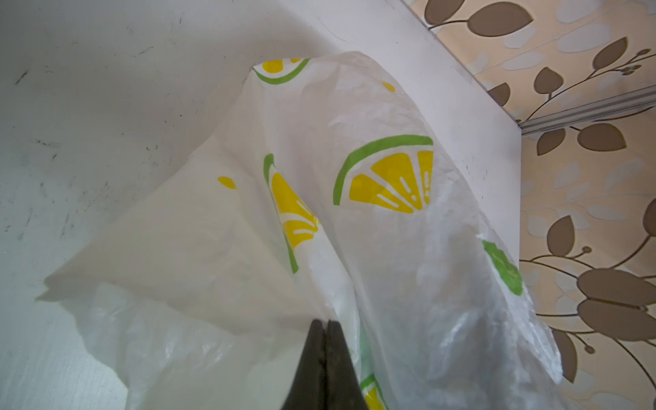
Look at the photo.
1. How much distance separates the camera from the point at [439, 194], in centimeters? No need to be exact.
Close to 14 centimeters.
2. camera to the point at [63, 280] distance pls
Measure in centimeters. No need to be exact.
17 centimeters from the camera.
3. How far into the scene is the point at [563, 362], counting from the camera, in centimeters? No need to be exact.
It's about 60 centimeters away.
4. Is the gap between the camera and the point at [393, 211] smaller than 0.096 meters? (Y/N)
N.
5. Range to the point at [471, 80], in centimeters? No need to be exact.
I'd estimate 55 centimeters.
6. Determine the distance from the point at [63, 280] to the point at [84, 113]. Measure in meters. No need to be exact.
I get 0.12 meters.
